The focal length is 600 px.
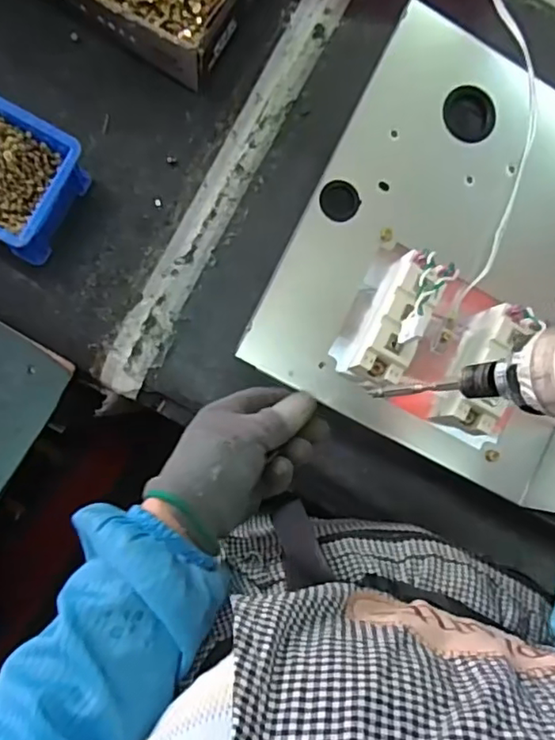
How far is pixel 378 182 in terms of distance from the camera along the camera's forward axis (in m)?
0.48

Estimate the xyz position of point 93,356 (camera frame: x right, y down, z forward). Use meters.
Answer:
(-0.161, -0.009, 0.530)

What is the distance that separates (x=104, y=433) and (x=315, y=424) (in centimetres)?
68.8

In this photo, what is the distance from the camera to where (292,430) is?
425mm

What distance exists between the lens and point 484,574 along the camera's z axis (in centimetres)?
38.4

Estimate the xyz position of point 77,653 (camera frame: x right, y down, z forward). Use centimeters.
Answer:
(-11.2, 15.9, 31.8)

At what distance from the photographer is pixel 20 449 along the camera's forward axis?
50.2cm

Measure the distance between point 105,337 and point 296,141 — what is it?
0.24 m

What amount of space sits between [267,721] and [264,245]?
0.43m

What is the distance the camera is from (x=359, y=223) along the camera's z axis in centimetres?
47.0

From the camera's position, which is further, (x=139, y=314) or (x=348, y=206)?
(x=139, y=314)

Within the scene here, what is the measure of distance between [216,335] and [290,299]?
109 mm

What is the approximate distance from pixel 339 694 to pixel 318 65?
0.55 meters

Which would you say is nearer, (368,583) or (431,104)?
(368,583)

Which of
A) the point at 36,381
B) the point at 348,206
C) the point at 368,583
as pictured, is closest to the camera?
the point at 368,583

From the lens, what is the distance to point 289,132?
1.883 feet

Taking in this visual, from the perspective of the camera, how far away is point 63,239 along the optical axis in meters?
0.55

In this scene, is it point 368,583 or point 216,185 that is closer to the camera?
point 368,583

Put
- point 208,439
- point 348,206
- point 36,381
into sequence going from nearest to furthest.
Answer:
point 208,439, point 348,206, point 36,381

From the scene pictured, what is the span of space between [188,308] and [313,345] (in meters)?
0.14

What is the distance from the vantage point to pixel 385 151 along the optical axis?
19.08 inches

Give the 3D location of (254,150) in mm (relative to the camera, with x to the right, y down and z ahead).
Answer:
(-21, -193, 572)

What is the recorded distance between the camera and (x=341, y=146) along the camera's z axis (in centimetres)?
47.8
